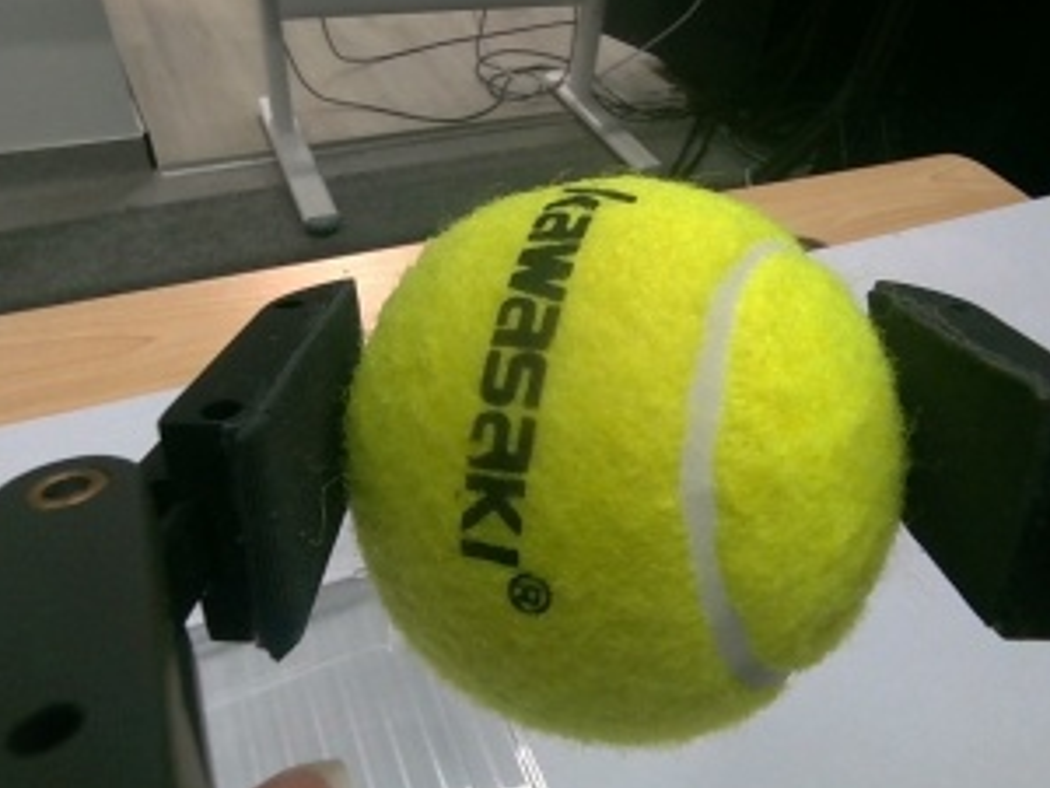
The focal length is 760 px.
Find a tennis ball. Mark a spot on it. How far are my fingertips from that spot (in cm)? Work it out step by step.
Where the fingertips would meet: pixel (596, 366), depth ≈ 10.8 cm
Tennis ball: pixel (628, 429), depth ≈ 7.6 cm
Ahead = object depth − fingertip depth = 7.6 − 10.8 = -3.2 cm
Right of the fingertips ≈ 0.2 cm
Down from the fingertips ≈ 0.8 cm
Distance = √(ahead² + right² + down²) = √((-3.2)² + 0.2² + 0.8²) = 3.3 cm
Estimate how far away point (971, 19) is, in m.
1.333
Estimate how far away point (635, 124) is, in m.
2.001
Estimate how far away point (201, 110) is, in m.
1.796
